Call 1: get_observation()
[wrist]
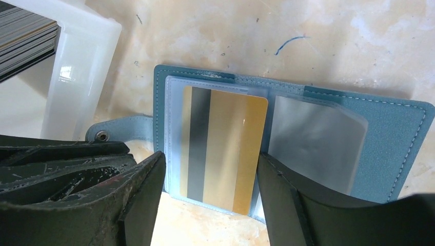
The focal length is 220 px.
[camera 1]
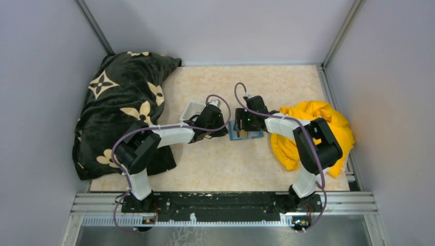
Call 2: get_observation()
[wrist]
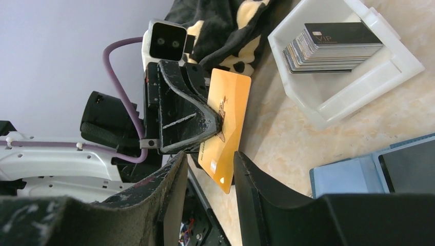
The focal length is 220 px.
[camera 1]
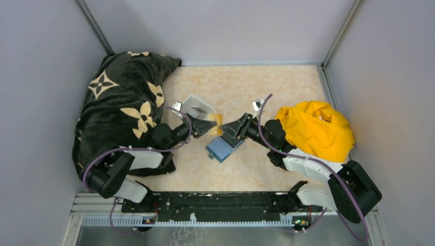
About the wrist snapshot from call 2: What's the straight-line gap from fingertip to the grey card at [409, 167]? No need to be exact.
Close to 20 cm.
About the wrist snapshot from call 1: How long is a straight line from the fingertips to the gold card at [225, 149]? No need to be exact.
Looks like 1 cm.
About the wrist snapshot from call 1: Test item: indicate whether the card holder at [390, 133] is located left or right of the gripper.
My answer: right.
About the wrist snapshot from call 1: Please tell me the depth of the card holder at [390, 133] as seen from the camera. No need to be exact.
Maybe 12 cm.
